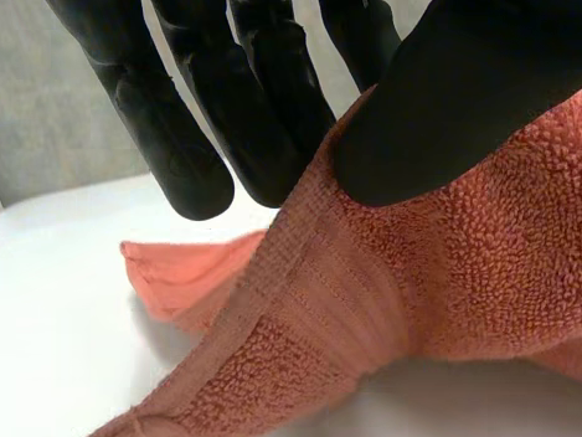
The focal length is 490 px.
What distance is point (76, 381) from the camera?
0.941 ft

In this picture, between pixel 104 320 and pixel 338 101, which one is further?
pixel 338 101

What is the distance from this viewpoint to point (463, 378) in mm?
226

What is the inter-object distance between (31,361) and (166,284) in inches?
3.61

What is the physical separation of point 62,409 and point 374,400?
16.6cm

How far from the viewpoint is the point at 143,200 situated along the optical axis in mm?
583

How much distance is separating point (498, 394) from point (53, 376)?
0.245 meters

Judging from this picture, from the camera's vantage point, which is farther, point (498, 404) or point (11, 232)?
point (11, 232)

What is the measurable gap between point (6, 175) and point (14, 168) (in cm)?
1.5

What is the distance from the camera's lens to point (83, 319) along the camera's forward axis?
0.347m

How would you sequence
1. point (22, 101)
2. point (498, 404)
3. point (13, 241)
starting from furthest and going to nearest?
point (22, 101)
point (13, 241)
point (498, 404)

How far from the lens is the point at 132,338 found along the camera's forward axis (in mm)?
314

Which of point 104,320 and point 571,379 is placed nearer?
point 571,379

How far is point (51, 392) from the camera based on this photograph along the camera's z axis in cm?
28.2

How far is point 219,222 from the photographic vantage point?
0.467 m

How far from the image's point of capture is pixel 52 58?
0.639 meters

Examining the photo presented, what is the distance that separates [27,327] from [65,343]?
4.8 cm

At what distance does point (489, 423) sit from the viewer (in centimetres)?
20.1

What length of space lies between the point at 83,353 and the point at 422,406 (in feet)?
0.686

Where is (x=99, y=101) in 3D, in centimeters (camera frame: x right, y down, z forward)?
(-25.2, -15.6, 66.3)

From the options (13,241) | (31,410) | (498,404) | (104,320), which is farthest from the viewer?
(13,241)

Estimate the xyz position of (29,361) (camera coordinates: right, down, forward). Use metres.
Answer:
(-0.161, 0.089, 0.314)

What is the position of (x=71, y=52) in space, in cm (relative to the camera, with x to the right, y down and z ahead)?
(-27.9, -21.2, 63.8)
